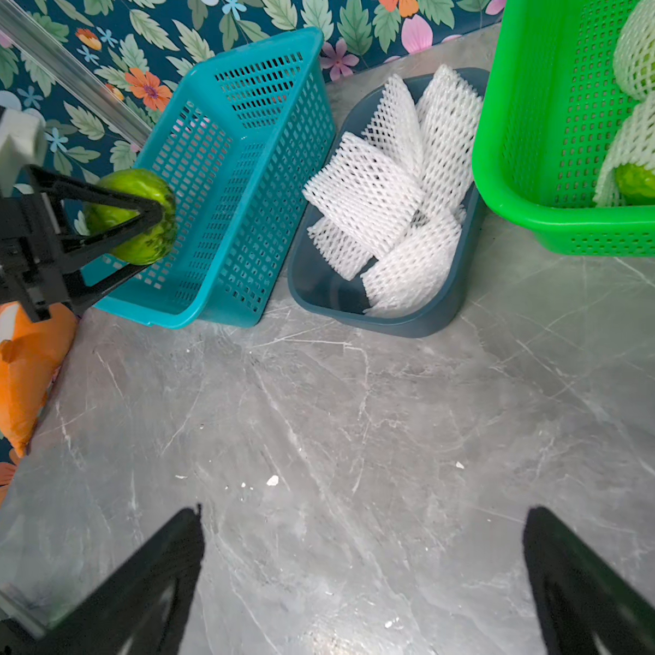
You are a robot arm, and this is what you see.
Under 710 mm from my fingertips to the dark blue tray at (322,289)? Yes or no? Yes
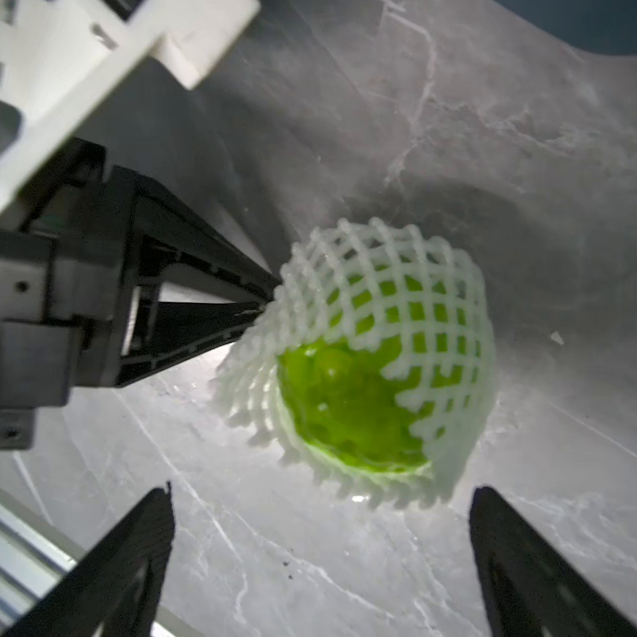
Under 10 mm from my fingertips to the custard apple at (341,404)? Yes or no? No
